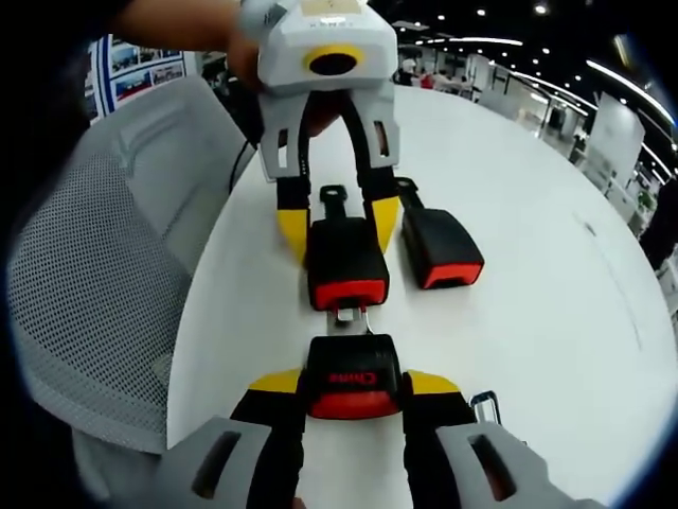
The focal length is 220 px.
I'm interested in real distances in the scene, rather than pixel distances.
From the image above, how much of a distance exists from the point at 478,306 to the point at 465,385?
0.064m

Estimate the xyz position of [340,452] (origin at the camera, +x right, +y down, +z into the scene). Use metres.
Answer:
(-0.003, 0.109, 0.096)

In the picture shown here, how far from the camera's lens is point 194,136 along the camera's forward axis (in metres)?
0.250

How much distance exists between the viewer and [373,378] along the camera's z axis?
3.89 inches

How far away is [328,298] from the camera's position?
0.471 feet

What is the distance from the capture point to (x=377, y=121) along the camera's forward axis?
5.28 inches

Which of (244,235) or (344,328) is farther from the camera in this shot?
(244,235)

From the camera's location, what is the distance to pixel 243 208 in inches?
9.21

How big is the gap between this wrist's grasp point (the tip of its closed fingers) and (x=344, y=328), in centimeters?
2.9

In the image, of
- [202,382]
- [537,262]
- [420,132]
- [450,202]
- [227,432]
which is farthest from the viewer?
[420,132]

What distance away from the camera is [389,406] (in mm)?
91

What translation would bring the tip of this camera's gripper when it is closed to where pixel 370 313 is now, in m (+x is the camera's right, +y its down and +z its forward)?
(0.013, -0.026, 0.029)

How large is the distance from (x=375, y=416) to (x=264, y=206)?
22.6 centimetres

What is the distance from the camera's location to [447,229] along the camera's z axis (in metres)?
0.168

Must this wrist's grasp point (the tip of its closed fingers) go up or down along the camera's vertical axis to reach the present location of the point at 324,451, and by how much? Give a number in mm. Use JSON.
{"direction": "down", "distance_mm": 47}

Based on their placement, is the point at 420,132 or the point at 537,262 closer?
the point at 537,262

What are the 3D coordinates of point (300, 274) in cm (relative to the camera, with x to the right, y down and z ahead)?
(-3.6, 0.9, 17.7)

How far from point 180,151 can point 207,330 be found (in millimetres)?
277

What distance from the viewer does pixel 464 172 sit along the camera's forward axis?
0.963 ft

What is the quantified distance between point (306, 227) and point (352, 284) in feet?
0.178

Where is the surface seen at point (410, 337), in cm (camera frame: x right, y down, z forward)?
(4.4, 5.1, 14.2)

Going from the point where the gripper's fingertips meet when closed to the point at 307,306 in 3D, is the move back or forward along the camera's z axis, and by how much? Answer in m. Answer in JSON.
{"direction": "forward", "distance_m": 0.032}

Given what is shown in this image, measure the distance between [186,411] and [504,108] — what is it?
6.448 feet

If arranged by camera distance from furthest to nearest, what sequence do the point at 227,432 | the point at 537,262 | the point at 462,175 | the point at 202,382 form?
the point at 462,175 → the point at 537,262 → the point at 202,382 → the point at 227,432

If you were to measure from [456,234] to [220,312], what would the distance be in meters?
0.195

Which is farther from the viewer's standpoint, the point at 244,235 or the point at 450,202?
the point at 450,202

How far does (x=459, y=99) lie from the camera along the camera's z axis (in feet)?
3.223
